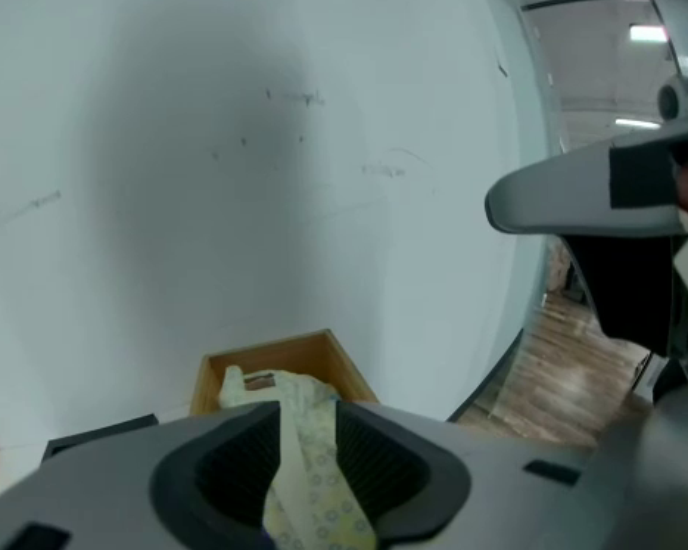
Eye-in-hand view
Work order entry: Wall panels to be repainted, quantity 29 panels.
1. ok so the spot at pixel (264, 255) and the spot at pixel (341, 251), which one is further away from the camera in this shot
spot at pixel (341, 251)
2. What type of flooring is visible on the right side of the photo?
The floor on the right has a brown, wood-like appearance.
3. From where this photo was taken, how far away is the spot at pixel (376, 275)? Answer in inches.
12.7
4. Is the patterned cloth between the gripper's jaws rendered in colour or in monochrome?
Colour
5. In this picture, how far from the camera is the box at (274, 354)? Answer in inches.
6.9
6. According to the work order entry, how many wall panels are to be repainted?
29 panels
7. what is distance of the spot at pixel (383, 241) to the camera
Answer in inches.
12.5
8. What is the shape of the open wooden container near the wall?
The container is rectangular, with straight sides and angular corners.
